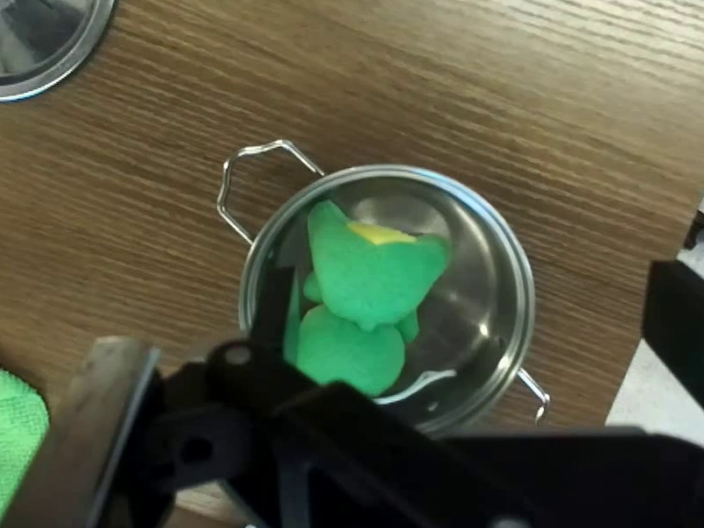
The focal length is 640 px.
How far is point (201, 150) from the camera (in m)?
0.243
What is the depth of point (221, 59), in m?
0.237
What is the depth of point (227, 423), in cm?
10.3
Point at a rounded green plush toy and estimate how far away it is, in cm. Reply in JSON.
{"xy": [379, 265], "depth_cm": 21.9}
